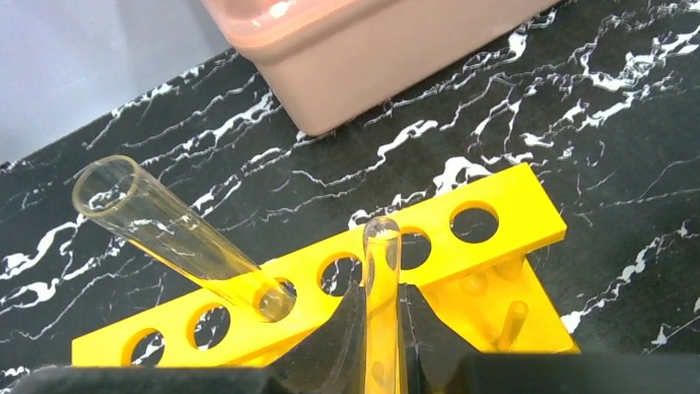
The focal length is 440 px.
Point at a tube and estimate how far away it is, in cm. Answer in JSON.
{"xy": [122, 199], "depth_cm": 10.8}
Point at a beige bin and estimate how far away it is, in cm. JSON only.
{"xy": [343, 45], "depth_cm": 28.3}
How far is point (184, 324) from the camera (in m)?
0.197
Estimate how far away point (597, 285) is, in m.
0.264
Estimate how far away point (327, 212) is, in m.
0.322
